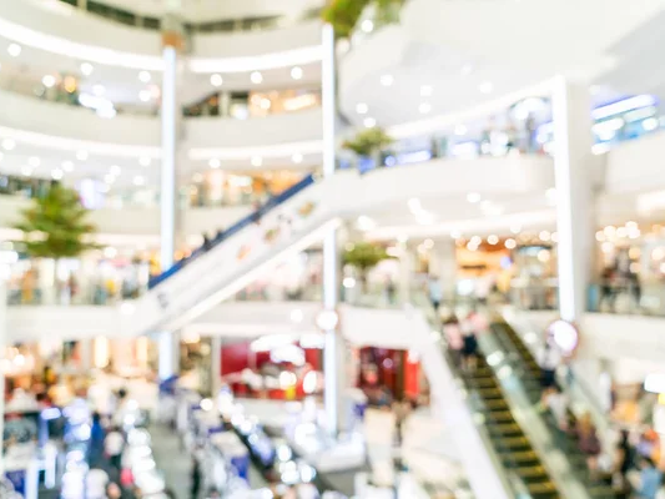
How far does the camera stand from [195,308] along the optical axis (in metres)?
16.6

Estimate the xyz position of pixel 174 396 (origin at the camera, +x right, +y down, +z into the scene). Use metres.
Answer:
(-4.12, 3.81, 16.65)

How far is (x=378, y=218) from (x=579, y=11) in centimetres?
789

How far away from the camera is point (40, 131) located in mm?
18401

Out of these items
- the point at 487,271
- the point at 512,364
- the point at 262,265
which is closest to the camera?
the point at 512,364

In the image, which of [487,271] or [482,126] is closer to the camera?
[482,126]

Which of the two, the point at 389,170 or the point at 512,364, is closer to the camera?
the point at 512,364

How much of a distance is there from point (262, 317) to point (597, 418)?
452 inches

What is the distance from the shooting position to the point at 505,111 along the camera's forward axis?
13.8 metres

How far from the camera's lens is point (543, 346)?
37.0ft

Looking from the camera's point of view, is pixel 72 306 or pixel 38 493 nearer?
pixel 38 493

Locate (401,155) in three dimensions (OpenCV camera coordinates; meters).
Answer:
(1.50, -2.06, 14.00)

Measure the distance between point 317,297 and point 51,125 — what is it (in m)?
9.24

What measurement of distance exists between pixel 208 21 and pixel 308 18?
415 cm

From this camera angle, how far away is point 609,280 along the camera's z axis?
11663mm

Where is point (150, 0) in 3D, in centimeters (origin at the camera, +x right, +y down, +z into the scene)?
(-620, -847, 2180)

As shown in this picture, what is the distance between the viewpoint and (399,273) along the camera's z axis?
20.0 meters

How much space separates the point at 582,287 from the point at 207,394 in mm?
13967

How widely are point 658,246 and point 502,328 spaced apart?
5574 mm

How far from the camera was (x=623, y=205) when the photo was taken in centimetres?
1203

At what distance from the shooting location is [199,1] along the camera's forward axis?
878 inches

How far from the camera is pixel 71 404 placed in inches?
572

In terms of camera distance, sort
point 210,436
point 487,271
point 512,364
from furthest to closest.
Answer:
1. point 487,271
2. point 210,436
3. point 512,364
